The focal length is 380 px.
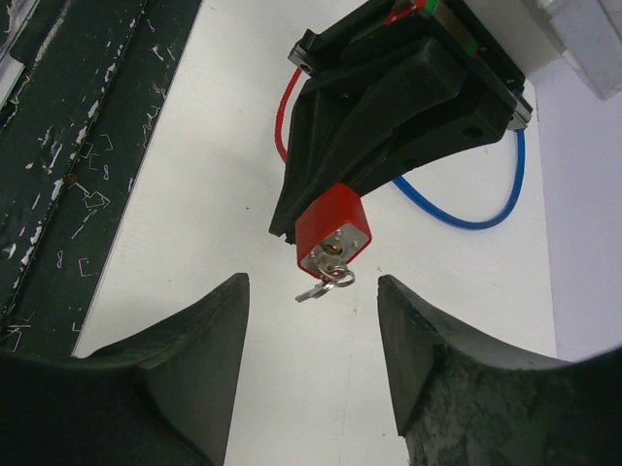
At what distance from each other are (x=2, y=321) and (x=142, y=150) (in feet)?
0.52

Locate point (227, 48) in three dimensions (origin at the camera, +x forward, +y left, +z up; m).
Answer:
(0.376, 0.086, 0.189)

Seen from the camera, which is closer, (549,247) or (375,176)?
(375,176)

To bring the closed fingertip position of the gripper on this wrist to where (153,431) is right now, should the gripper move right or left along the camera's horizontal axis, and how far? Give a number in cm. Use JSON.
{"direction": "left", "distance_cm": 2.7}

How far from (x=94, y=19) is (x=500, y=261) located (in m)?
0.59

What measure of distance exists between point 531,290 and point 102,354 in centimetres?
69.5

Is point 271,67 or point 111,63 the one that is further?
point 271,67

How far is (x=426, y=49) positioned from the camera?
0.13m

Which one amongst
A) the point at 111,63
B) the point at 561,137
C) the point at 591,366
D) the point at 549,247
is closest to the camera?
the point at 591,366

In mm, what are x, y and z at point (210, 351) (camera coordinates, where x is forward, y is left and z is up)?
(97, 27, -29)

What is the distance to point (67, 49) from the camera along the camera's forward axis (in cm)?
28.6

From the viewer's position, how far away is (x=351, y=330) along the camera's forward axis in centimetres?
39.0

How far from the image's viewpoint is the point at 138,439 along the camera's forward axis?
0.208 ft

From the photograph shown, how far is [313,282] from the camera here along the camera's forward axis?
375 mm

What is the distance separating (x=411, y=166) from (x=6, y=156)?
0.26 meters

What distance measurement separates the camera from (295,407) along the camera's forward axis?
0.33m

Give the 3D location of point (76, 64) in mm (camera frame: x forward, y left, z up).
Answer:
(288, 182, 132)

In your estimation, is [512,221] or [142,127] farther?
[512,221]

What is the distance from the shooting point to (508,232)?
63.4 cm

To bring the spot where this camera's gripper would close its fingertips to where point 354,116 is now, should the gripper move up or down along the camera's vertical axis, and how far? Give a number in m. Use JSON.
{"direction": "up", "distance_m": 0.068}

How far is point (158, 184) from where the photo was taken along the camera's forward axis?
0.31m

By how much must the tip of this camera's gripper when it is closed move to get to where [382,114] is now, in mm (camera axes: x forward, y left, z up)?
(4, -28, 68)

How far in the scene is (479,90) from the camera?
144 millimetres

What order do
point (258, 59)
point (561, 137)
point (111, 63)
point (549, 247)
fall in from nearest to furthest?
point (111, 63), point (258, 59), point (549, 247), point (561, 137)

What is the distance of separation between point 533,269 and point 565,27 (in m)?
0.66

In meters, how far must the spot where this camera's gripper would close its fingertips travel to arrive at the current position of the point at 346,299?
0.25

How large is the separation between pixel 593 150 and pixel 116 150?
2.634ft
